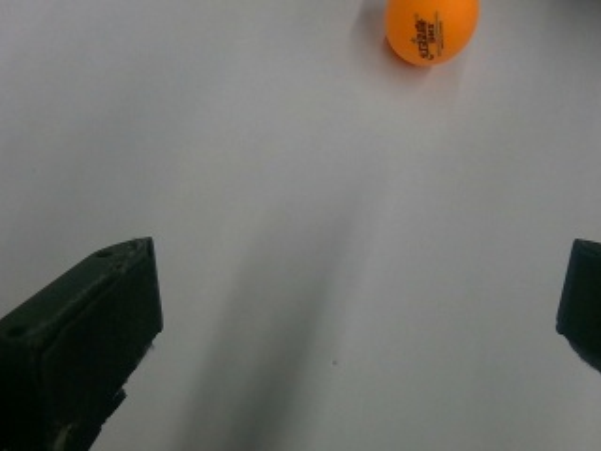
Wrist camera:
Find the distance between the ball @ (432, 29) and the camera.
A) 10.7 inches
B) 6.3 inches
B
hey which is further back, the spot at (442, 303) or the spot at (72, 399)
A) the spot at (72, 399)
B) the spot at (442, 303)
B
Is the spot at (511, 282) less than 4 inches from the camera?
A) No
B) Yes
A
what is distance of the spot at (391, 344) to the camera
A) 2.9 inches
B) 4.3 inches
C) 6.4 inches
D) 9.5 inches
C
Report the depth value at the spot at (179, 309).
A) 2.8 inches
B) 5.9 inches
B
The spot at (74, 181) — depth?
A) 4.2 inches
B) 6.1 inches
B
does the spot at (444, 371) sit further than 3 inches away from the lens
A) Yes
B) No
A
